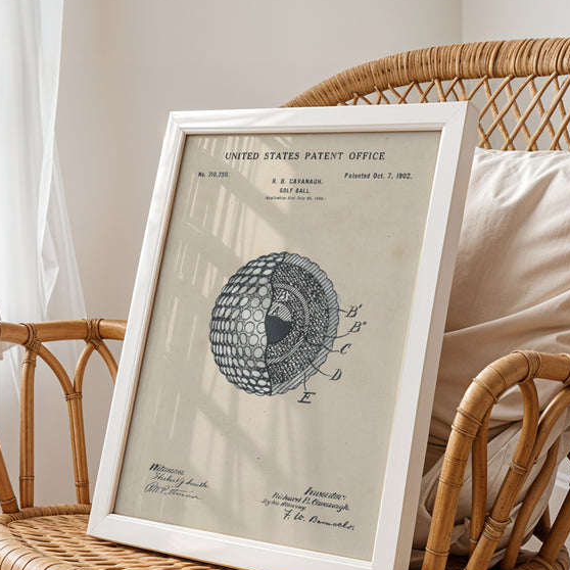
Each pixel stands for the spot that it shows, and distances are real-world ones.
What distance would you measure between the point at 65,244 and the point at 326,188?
910 millimetres

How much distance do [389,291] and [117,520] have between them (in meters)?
0.42

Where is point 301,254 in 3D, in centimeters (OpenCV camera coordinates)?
(2, -4, 99)

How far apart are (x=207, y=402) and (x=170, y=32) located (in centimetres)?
115

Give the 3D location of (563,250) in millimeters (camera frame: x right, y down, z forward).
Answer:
(331, -41, 1006)

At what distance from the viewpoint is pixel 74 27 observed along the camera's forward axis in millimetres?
1824

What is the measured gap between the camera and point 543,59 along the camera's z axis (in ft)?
4.25

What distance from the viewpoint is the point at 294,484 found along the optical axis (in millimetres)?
915

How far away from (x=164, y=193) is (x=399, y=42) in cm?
121

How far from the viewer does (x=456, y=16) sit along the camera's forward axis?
2154mm

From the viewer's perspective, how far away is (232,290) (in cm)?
102

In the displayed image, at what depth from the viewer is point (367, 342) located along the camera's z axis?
3.01ft

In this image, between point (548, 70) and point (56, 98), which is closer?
point (548, 70)

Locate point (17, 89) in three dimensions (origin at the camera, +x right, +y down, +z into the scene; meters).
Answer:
(-0.53, -0.39, 1.69)

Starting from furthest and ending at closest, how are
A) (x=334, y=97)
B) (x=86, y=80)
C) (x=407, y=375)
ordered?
(x=86, y=80) > (x=334, y=97) > (x=407, y=375)

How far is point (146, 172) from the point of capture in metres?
1.92

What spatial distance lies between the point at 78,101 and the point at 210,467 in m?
1.13

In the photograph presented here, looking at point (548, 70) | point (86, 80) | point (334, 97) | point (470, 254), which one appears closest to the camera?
point (470, 254)

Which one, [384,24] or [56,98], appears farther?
[384,24]

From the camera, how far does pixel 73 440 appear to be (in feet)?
4.00

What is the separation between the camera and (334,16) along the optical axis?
2026 mm

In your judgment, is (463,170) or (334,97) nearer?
(463,170)

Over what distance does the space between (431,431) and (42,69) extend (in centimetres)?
114
